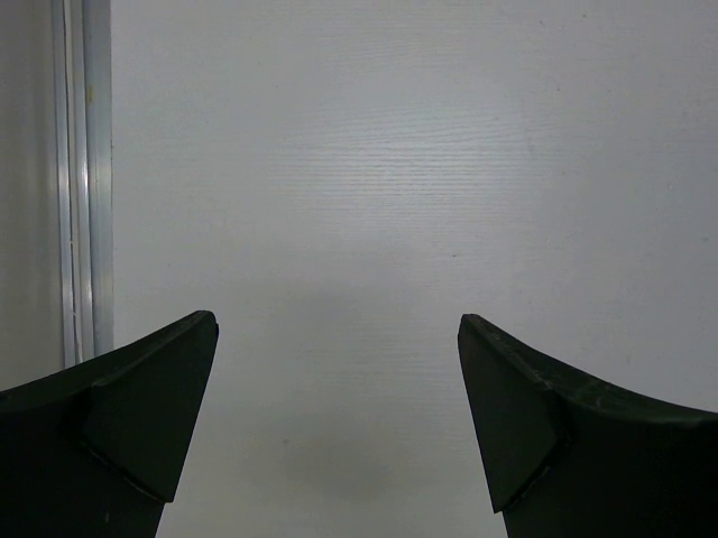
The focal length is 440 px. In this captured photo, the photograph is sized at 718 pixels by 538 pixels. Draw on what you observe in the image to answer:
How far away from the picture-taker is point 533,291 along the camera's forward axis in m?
0.374

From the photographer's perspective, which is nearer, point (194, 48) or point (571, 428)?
point (571, 428)

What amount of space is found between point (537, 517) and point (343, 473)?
0.324 metres

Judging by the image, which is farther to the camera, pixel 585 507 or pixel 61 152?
pixel 61 152

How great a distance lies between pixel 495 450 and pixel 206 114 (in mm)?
368

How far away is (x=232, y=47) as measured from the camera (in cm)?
38.4

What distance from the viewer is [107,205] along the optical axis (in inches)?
15.53

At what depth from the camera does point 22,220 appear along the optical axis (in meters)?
0.398

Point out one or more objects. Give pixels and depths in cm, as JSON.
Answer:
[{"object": "metal rail", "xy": [84, 181], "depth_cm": 39.7}]

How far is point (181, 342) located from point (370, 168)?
28.6 cm

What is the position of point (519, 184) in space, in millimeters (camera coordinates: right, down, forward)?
(144, -76, 375)

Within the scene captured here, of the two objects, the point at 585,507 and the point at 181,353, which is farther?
the point at 181,353

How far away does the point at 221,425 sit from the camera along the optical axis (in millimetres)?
386

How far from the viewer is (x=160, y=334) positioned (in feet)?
0.393

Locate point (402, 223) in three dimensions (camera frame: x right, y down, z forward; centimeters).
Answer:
(4.4, -4.3, 37.8)

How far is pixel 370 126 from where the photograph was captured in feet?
1.243

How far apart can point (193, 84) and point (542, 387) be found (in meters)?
0.396

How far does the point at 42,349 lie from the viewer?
1.312 feet
